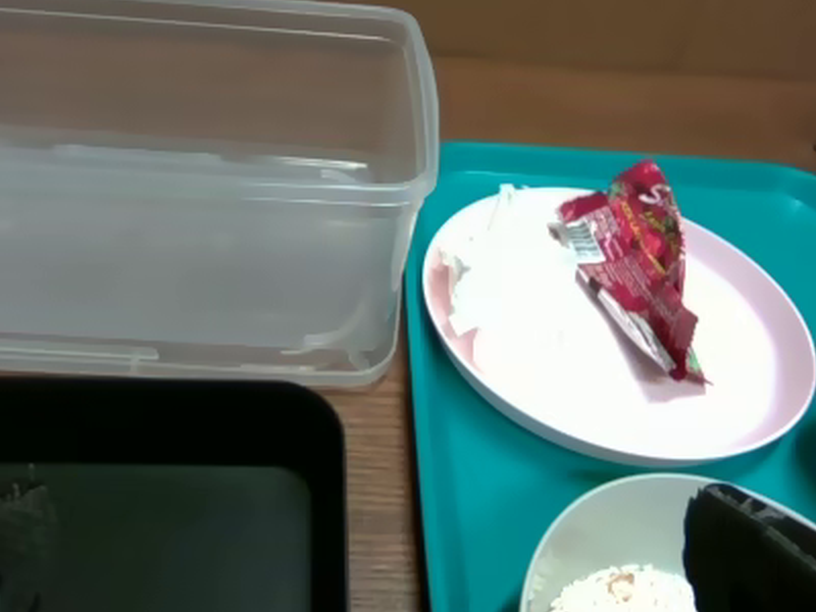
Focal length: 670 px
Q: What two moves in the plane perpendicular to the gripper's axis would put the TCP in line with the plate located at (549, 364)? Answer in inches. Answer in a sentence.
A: The alignment correction needed for the plate located at (549, 364) in gripper coordinates is 3.2 in to the right and 4.0 in down.
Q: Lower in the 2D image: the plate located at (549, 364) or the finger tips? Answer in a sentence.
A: The finger tips are lower in the 2D image.
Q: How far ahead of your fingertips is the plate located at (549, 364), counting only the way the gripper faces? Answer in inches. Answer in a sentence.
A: Counting only the direction the gripper points, the plate located at (549, 364) is ahead of the jaw tips by 7.4 in.
